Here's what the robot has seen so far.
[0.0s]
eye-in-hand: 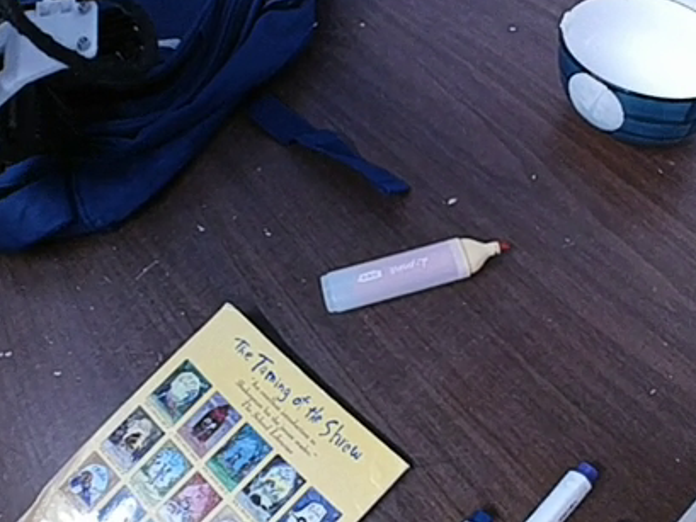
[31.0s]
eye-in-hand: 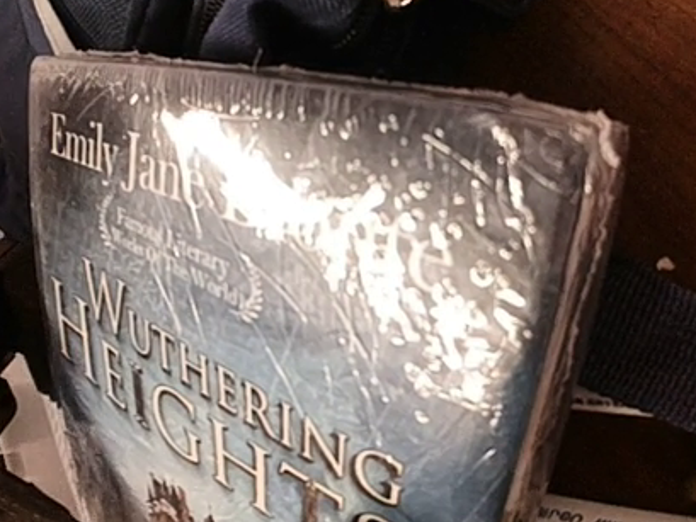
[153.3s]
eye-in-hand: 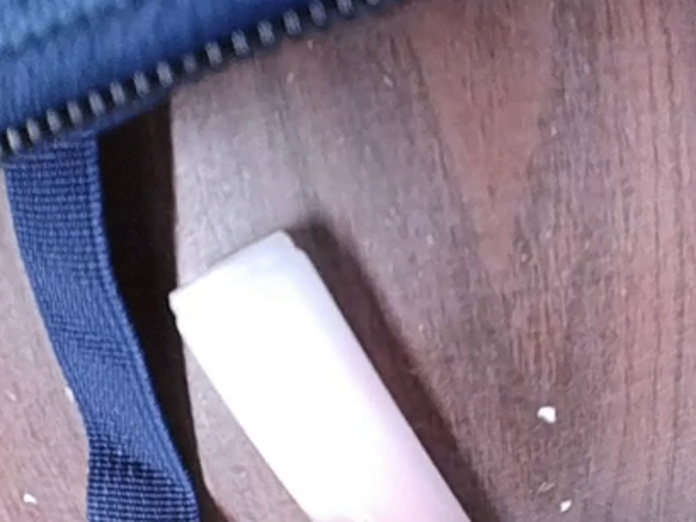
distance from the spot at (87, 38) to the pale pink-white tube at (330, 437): 71 millimetres
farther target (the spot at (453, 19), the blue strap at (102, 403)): the blue strap at (102, 403)
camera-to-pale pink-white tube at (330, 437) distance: 87 millimetres
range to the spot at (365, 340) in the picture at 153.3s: 95 millimetres
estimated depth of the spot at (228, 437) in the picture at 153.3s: 104 millimetres
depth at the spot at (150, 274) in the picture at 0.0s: 353 millimetres
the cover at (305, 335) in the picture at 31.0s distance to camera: 89 millimetres
